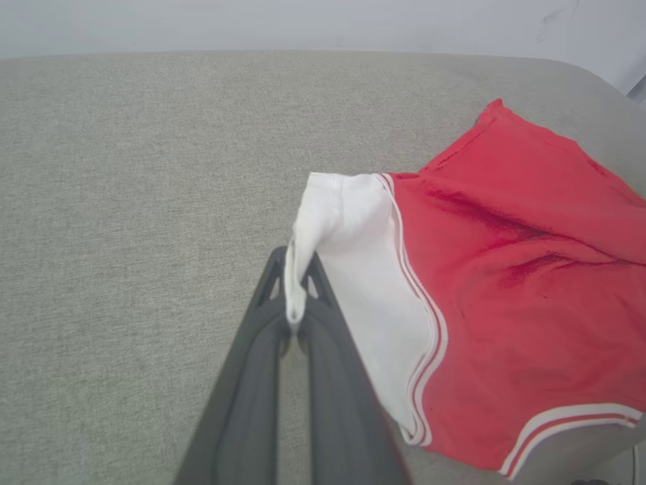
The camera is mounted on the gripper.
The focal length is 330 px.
Question: If I'm looking through this camera, how far away is the surface at <16, 163>?
Answer: Roughly 243 millimeters.

Question: Pick the farther one: the surface at <18, 314> or the surface at <493, 180>.
Answer: The surface at <493, 180>.

Question: distance camera the surface at <189, 358>
Answer: Roughly 196 millimeters.

Question: Guess how far the surface at <202, 292> is from the lens.
Answer: Roughly 216 millimeters.

